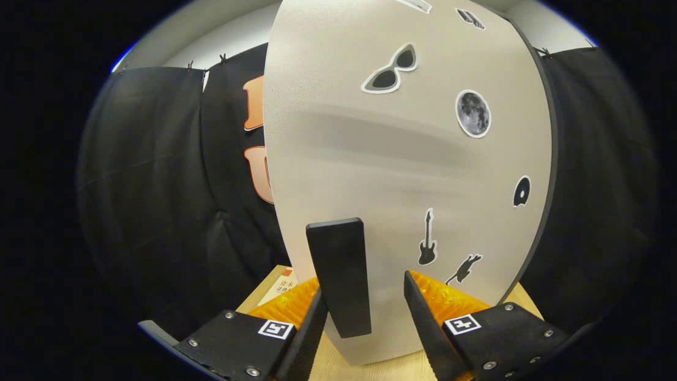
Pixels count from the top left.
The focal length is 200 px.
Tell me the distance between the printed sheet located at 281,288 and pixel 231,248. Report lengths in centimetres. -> 45.4 centimetres.
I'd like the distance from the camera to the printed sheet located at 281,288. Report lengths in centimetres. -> 59.3 centimetres.
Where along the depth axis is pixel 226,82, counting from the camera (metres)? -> 0.733 metres.
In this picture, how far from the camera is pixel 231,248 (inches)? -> 34.7 inches.
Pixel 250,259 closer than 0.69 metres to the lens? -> No.
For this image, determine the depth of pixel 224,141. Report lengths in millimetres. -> 805 millimetres.
